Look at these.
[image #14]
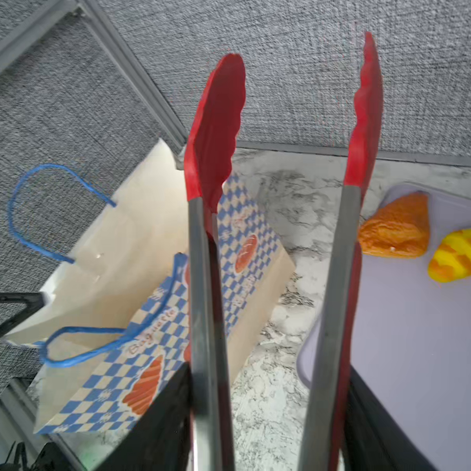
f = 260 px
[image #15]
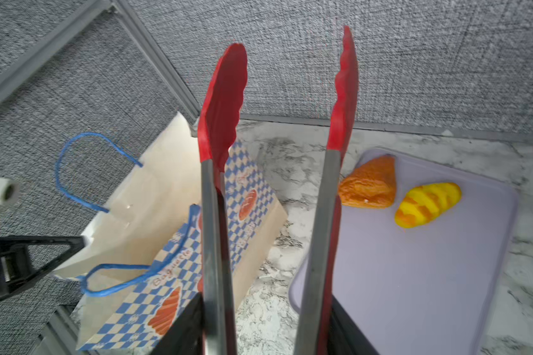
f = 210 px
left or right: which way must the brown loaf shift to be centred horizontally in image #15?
left
